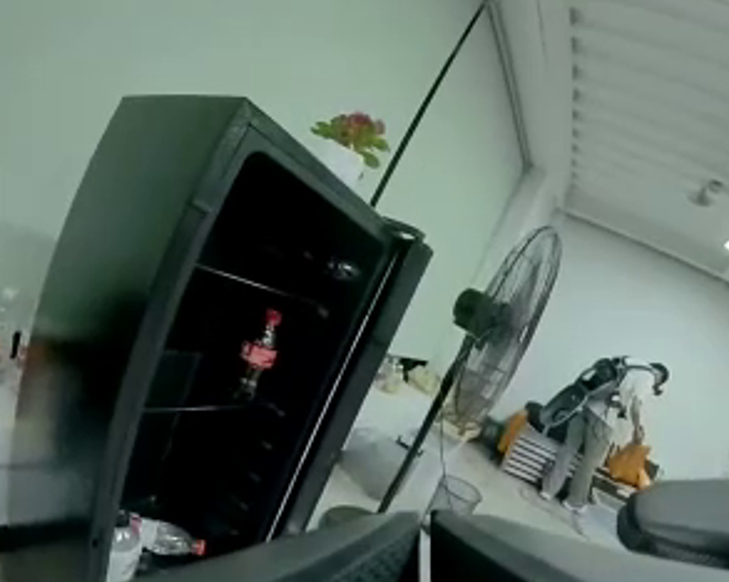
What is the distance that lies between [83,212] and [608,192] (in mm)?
4178

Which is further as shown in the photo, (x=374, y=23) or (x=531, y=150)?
(x=531, y=150)

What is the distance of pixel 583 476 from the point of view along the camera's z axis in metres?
2.609

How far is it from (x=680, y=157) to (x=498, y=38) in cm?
172.2

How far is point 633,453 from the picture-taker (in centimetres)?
262.3

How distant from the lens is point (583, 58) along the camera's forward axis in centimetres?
208.0

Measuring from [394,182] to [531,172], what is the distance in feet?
6.806

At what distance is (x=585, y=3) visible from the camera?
168.2 centimetres

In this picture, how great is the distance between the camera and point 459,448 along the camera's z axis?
302.3 centimetres

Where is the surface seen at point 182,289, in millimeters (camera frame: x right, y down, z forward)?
(-185, -4, 372)

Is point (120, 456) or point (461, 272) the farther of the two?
point (461, 272)

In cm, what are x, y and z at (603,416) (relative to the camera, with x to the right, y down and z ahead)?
(200.9, 104.5, 265.9)

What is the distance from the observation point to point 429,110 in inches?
68.57

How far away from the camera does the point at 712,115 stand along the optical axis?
1.716 m

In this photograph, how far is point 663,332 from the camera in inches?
120.13

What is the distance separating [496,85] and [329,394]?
232.2cm

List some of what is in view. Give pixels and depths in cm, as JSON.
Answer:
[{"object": "fridge", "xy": [225, 334], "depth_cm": 71.2}]

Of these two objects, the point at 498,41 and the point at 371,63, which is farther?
the point at 498,41
